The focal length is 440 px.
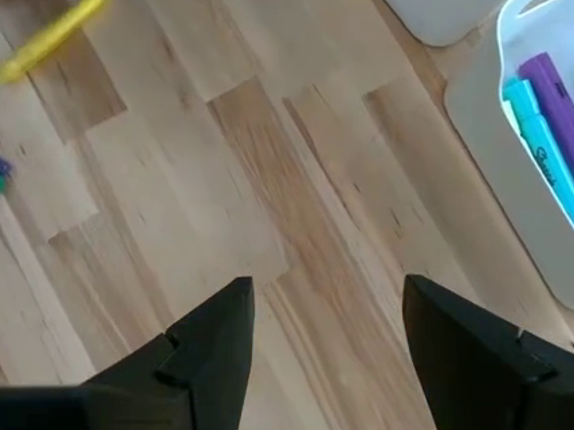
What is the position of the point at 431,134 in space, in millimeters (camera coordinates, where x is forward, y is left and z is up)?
(287, -95, 53)

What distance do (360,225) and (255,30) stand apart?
0.476ft

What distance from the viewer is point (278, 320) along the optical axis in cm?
26.3

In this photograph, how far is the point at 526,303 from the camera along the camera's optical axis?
0.912 feet

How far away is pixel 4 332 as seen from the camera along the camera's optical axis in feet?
0.814

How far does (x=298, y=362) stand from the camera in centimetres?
26.1

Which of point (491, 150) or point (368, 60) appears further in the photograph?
point (368, 60)

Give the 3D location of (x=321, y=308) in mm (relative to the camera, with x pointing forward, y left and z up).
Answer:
(266, -21, -58)

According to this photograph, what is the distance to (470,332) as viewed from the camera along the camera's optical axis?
0.073 meters

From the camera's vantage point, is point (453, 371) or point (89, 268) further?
point (89, 268)

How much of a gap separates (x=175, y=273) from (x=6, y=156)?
124mm

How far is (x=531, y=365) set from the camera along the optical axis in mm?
62

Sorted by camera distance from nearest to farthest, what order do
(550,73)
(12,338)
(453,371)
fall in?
1. (453,371)
2. (12,338)
3. (550,73)

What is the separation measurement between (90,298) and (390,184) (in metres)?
0.197

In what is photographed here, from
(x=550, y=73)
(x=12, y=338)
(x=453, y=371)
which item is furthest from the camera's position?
(x=550, y=73)

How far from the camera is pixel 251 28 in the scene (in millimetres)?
286

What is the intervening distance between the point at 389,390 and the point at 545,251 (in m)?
0.128

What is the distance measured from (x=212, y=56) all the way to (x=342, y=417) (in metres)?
0.239

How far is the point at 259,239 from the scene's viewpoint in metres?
0.269

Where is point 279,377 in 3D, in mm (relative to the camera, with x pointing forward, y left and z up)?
(259, 4, -97)

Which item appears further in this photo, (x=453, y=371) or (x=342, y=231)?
(x=342, y=231)

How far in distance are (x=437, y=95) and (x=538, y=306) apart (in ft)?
0.502

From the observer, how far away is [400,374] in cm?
26.5
